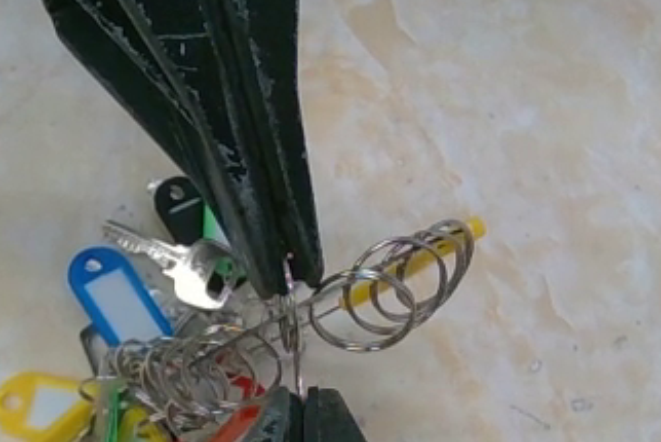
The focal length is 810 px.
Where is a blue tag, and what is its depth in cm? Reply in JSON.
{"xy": [105, 280], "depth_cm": 28.2}
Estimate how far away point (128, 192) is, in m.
0.300
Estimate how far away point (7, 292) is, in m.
0.274
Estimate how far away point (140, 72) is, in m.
0.168
